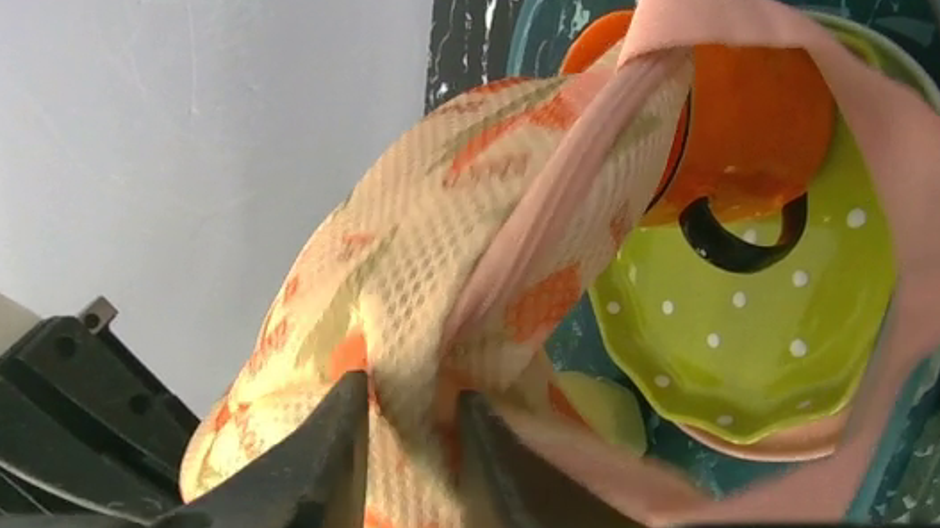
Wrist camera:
The separation between the fingertips and the bag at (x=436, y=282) measures 3 cm.
